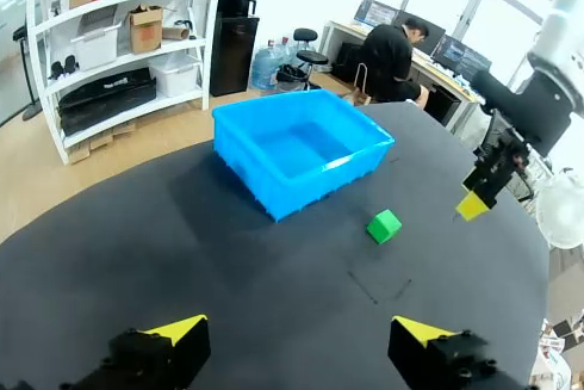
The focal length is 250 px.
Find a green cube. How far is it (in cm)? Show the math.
Pixel: (385, 224)
Endpoints: (372, 237), (395, 214)
Apparent size = sqrt((395 - 372)^2 + (237 - 214)^2) = 33 px
Physical size: about 4.3 cm
Distance from the camera = focal length * physical size / apparent size = 250 * 4.3 / 33 = 32.6 cm
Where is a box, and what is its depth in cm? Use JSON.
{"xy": [300, 181], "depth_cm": 25.2}
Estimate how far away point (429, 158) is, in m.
0.509
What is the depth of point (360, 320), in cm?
25.2
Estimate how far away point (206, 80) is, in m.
1.443
